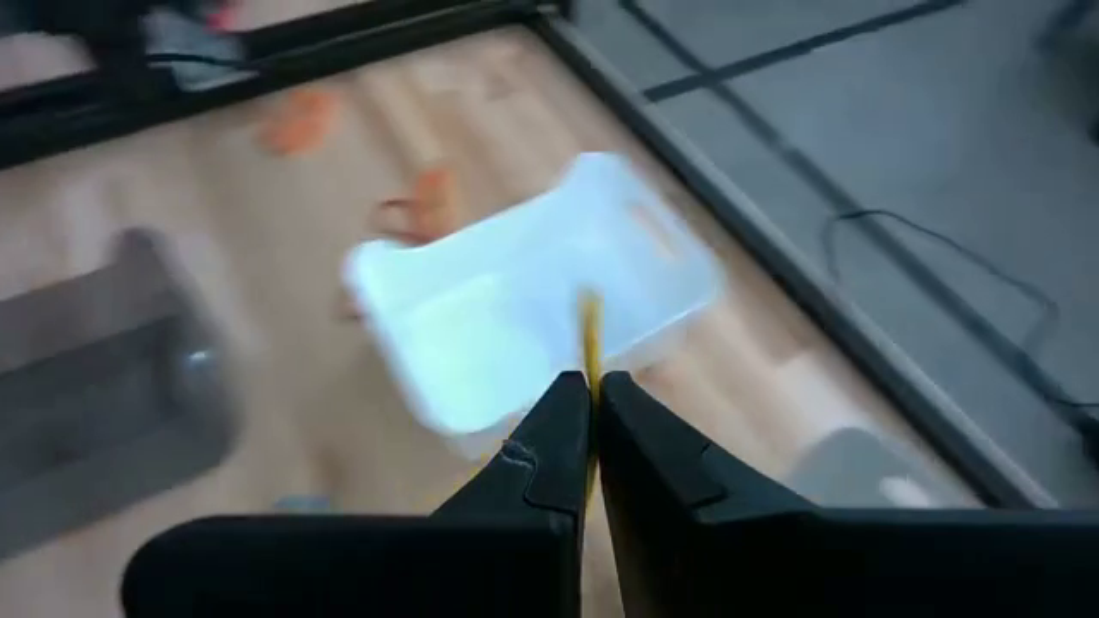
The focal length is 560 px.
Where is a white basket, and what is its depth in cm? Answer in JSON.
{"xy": [467, 297], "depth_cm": 40.9}
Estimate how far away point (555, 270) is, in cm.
42.7
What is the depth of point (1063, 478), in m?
1.279
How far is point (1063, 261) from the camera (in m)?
1.648
